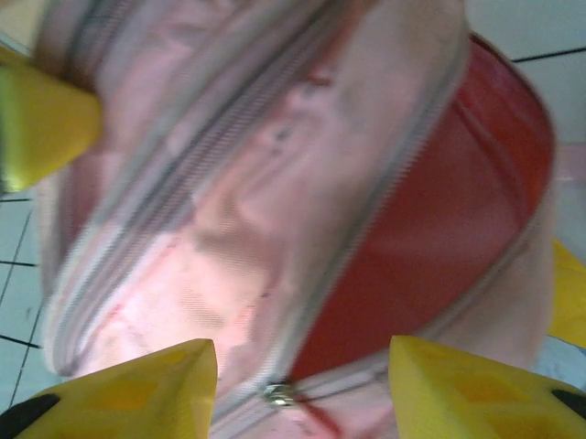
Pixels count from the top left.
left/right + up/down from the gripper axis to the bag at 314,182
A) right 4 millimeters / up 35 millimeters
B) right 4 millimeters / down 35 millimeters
A

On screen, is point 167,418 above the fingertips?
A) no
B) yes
A

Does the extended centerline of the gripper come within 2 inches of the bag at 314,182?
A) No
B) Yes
B

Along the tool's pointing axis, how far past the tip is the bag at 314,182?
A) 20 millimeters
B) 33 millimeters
B

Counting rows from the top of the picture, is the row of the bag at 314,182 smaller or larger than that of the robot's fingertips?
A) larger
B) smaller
B

